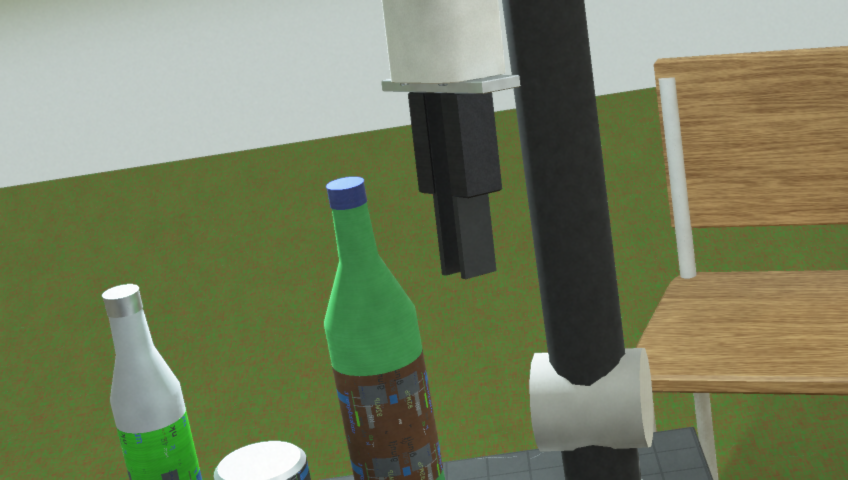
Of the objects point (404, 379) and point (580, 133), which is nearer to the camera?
point (580, 133)

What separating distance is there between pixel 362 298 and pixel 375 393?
0.079 meters

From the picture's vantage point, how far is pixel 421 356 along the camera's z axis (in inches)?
49.72

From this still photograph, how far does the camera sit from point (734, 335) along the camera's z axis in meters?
2.446

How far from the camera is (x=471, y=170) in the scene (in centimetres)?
78.1

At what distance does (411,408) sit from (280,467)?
0.402 ft

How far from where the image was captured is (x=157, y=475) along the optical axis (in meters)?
1.301

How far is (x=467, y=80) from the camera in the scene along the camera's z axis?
2.504ft

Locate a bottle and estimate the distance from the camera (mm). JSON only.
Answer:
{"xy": [146, 397], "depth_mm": 1280}

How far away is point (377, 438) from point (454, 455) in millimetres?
1971

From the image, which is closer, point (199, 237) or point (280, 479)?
point (280, 479)

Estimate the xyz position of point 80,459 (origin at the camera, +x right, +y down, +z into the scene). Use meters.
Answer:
(-0.774, 0.494, 3.472)

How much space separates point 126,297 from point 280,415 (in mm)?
2286

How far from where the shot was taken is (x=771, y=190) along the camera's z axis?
8.524ft

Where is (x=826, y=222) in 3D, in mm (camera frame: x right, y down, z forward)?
(675, -29, 2585)

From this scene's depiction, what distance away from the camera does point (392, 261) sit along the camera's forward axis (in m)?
4.361

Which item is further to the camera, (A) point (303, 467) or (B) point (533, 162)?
(A) point (303, 467)

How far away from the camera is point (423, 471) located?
1275mm
